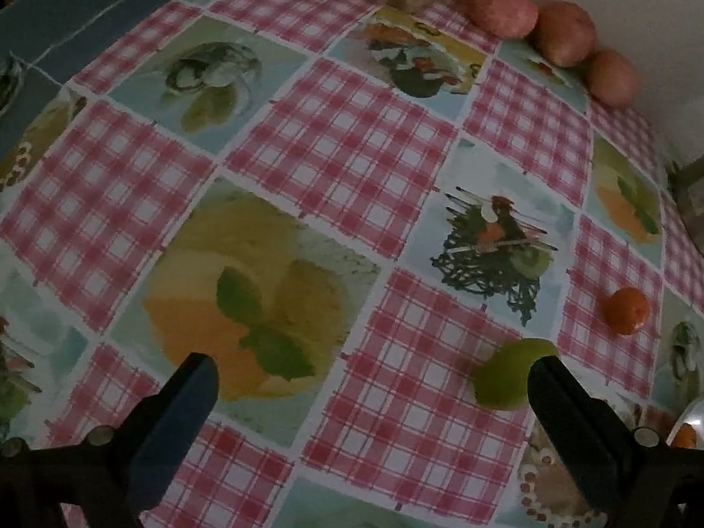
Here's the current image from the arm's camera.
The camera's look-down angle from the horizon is 69°.
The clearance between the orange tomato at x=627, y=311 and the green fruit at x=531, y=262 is 5.5 cm.
